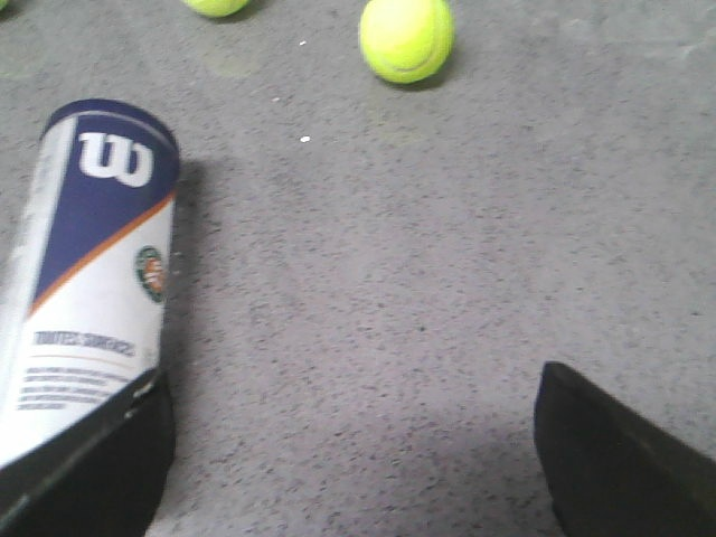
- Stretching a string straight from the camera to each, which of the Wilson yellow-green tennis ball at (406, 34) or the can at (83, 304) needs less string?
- the can
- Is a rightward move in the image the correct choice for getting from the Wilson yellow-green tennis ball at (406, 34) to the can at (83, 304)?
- no
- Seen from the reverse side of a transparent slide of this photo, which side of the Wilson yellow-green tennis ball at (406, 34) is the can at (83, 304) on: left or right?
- right
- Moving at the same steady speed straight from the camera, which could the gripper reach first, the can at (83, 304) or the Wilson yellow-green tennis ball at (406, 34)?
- the can
